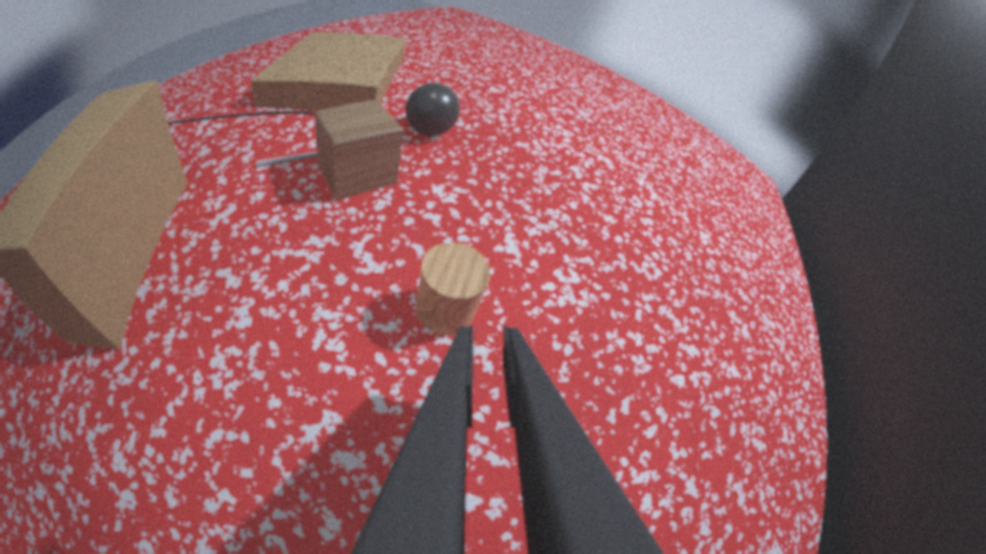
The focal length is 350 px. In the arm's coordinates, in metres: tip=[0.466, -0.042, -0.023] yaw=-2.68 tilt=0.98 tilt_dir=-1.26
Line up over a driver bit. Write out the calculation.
Driver bit: at (285, 159)
Where the gripper would land, going straight down: (467, 379)
Error right in the picture: about -0.132 m
Error up in the picture: about 0.133 m
Picture right, in the arm's axes = (cos(yaw), sin(yaw)) = (cos(-2.68), sin(-2.68)) = (-0.895, -0.445)
Picture up, in the arm's axes = (-sin(yaw), cos(yaw)) = (0.445, -0.895)
Move = error right * picture right + error up * picture up = -0.132 * (-0.895, -0.445) + 0.133 * (0.445, -0.895) = (0.177, -0.060) m
New position = tip + move = (0.466, -0.042) + (0.177, -0.060) = (0.643, -0.102) m
Distance to move = sqrt(0.177^2 + (-0.060)^2) = 0.187 m
Already lined up (within 0.02 m)? 0.187 >= 0.02, so no
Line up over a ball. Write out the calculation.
Ball: at (432, 110)
Where the gripper would land, going straight down: (467, 379)
Error right in the picture: about -0.037 m
Error up in the picture: about 0.176 m
Picture right, in the arm's axes = (cos(yaw), sin(yaw)) = (cos(-2.68), sin(-2.68)) = (-0.895, -0.445)
Picture up, in the arm's axes = (-sin(yaw), cos(yaw)) = (0.445, -0.895)
Move = error right * picture right + error up * picture up = -0.037 * (-0.895, -0.445) + 0.176 * (0.445, -0.895) = (0.111, -0.141) m
New position = tip + move = (0.466, -0.042) + (0.111, -0.141) = (0.577, -0.183) m
Distance to move = sqrt(0.111^2 + (-0.141)^2) = 0.179 m
Already lined up (within 0.02 m)? 0.179 >= 0.02, so no
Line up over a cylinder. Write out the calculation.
Cylinder: at (450, 287)
Where the gripper would land, going straight down: (467, 379)
Error right in the picture: about -0.015 m
Error up in the picture: about 0.026 m
Picture right, in the arm's axes = (cos(yaw), sin(yaw)) = (cos(-2.68), sin(-2.68)) = (-0.895, -0.445)
Picture up, in the arm's axes = (-sin(yaw), cos(yaw)) = (0.445, -0.895)
Move = error right * picture right + error up * picture up = -0.015 * (-0.895, -0.445) + 0.026 * (0.445, -0.895) = (0.025, -0.017) m
New position = tip + move = (0.466, -0.042) + (0.025, -0.017) = (0.491, -0.059) m
Distance to move = sqrt(0.025^2 + (-0.017)^2) = 0.030 m
Already lined up (within 0.02 m)? 0.030 >= 0.02, so no
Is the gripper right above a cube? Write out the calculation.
Cube: at (358, 148)
Where the gripper would land, going straight down: (467, 379)
Error right in the picture: about -0.073 m
Error up in the picture: about 0.108 m
Picture right, in the arm's axes = (cos(yaw), sin(yaw)) = (cos(-2.68), sin(-2.68)) = (-0.895, -0.445)
Picture up, in the arm's axes = (-sin(yaw), cos(yaw)) = (0.445, -0.895)
Move = error right * picture right + error up * picture up = -0.073 * (-0.895, -0.445) + 0.108 * (0.445, -0.895) = (0.113, -0.064) m
New position = tip + move = (0.466, -0.042) + (0.113, -0.064) = (0.579, -0.106) m
Distance to move = sqrt(0.113^2 + (-0.064)^2) = 0.130 m
Lined up (within 0.02 m)? 0.130 >= 0.02, so no
